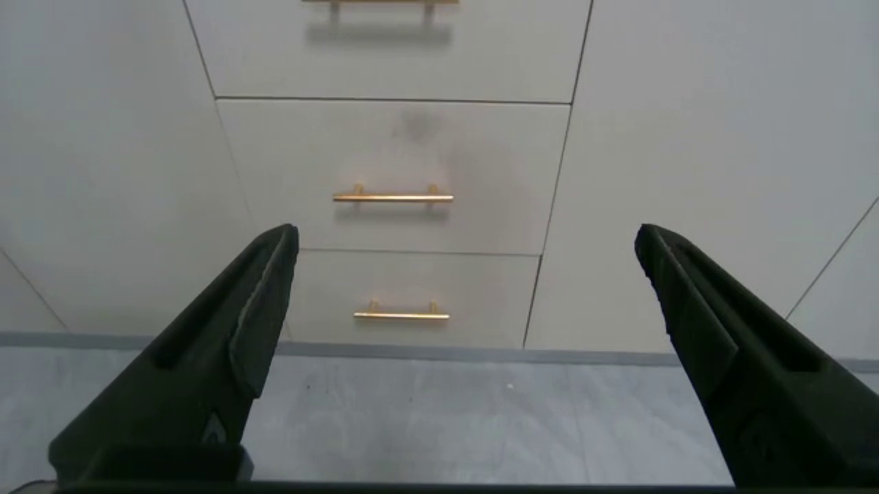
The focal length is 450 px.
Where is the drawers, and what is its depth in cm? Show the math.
Pixel: (398, 151)
Opposite edges: (245, 172), (553, 181)
Apparent span = sqrt((553 - 245)^2 + (181 - 172)^2) = 308 px
Actual span: about 38.7 cm
Distance = focal length * actual span / apparent span = 450 * 38.7 / 308 = 56.5 cm
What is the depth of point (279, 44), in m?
0.466
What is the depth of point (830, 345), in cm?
76.7
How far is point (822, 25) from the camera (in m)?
0.424
